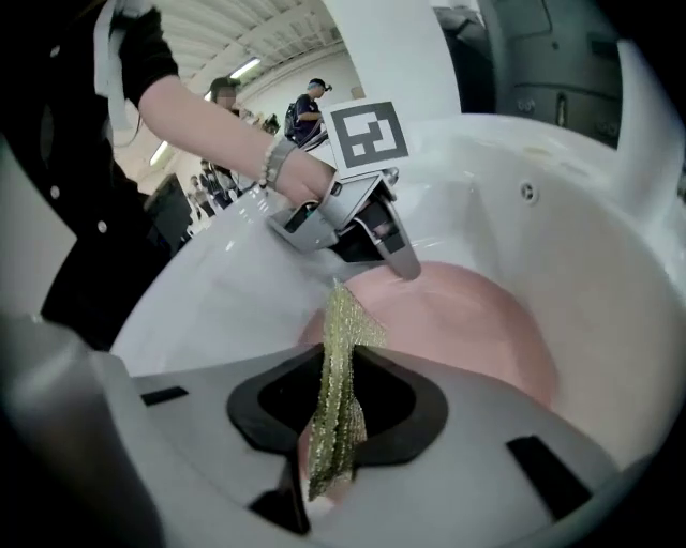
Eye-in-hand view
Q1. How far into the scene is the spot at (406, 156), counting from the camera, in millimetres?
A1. 112 mm.

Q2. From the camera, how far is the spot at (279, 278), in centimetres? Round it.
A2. 18 cm.

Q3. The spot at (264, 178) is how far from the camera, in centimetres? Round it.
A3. 16 cm.

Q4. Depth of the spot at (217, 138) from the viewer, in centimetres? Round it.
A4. 13 cm.

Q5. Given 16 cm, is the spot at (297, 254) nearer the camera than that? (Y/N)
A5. N.

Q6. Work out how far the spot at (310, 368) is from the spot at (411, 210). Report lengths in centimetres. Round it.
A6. 25 cm.

